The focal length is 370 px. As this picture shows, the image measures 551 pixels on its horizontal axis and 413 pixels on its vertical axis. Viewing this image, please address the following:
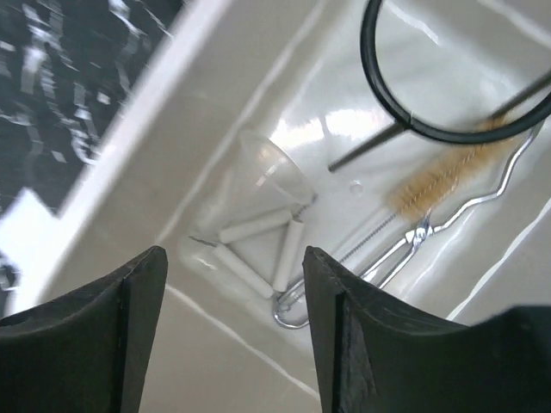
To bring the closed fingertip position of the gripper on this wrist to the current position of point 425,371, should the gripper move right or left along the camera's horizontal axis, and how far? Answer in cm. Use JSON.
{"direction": "right", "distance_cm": 3.8}

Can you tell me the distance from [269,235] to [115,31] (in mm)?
192

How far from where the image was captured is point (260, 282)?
28.1 centimetres

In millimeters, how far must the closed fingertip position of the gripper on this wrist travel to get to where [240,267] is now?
135

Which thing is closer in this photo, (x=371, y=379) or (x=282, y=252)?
(x=371, y=379)

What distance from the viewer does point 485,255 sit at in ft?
0.829

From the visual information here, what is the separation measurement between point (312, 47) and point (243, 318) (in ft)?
0.670

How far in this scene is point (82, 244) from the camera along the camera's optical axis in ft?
0.487

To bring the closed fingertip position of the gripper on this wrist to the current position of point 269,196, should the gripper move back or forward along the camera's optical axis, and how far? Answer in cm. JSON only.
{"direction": "forward", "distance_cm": 12.6}

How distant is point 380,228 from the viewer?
27.2cm

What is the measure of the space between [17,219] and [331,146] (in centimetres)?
25.9

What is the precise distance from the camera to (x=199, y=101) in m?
0.206

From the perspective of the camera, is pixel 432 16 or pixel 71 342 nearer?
pixel 71 342

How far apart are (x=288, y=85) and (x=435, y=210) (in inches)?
5.29

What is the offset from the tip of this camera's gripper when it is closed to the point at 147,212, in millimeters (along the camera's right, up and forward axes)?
(-53, 16, 52)

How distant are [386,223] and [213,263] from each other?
0.131 metres

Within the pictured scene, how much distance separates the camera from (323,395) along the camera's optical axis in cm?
11.0

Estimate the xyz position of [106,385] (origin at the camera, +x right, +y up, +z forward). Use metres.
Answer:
(-0.039, -0.041, 0.082)

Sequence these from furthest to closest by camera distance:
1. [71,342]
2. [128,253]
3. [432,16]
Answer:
[432,16], [128,253], [71,342]

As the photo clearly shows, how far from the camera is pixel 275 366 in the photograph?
11.22 inches

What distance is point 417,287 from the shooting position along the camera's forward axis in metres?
0.274

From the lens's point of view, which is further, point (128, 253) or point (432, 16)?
point (432, 16)

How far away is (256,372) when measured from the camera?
0.942ft

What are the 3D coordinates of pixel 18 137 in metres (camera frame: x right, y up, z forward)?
(-0.207, 0.056, 0.286)

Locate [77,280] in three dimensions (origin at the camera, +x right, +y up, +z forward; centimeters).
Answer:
(-8.9, -3.4, 16.2)

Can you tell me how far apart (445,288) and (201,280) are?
175 millimetres

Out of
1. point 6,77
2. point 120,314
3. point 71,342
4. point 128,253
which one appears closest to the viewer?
point 71,342
